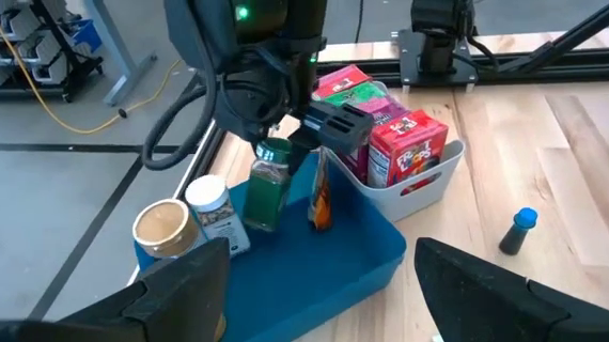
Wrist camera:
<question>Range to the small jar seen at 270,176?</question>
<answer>38.2 cm.</answer>
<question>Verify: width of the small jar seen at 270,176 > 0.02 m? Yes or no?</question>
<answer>Yes.</answer>
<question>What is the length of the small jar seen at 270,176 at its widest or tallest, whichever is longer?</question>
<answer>10.9 cm.</answer>
